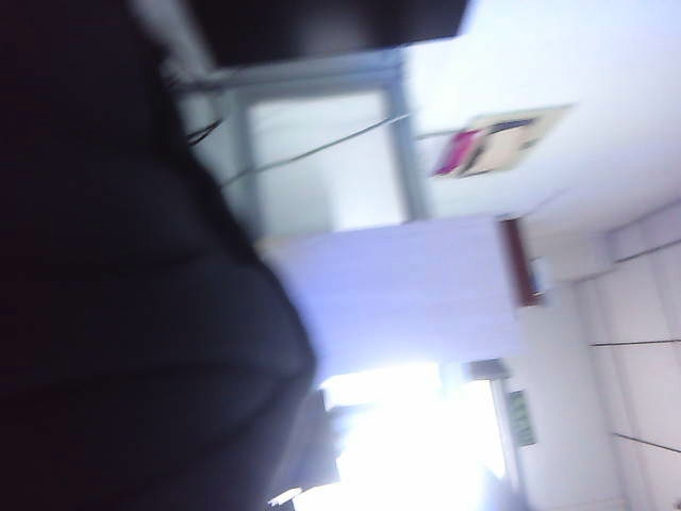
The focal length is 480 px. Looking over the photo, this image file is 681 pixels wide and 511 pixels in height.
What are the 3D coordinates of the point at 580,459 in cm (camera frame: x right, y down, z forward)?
(153.4, 134.6, 322.6)

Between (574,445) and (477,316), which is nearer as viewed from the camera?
(477,316)

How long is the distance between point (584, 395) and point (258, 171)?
10.470ft

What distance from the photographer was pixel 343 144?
0.823 m

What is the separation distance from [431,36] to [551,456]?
3.321 meters

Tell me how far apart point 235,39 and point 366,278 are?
1.100 ft

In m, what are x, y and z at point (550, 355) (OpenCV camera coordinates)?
(1.362, 0.665, 3.285)

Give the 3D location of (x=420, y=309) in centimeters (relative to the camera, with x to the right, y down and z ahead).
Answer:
(9.8, 7.2, 66.2)

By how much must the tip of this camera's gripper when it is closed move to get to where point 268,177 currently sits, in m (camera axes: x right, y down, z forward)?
(-0.127, -0.173, 0.721)

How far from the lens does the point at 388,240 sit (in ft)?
2.232

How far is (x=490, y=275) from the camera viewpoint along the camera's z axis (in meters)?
0.677

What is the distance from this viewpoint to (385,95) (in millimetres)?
836

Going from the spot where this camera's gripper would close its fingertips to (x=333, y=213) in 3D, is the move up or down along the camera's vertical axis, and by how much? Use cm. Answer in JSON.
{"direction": "up", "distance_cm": 11.3}

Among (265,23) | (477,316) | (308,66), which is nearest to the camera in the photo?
(265,23)

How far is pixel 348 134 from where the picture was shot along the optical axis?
0.826m

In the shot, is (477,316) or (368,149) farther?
(368,149)

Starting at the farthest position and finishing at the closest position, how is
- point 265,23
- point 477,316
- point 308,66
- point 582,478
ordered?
point 582,478 > point 308,66 > point 477,316 > point 265,23

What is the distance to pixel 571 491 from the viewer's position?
126.33 inches

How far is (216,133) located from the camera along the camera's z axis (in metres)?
0.801

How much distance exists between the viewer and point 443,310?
0.663m

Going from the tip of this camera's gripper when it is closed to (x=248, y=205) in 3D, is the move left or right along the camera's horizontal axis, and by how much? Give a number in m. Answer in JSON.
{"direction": "left", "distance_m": 0.155}

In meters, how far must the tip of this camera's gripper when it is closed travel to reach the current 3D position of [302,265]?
0.574

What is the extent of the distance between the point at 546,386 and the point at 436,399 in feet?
9.425

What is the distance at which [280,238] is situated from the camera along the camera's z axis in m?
0.674

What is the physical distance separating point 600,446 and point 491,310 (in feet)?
10.498

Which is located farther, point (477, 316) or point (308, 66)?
point (308, 66)

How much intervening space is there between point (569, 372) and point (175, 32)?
3.302m
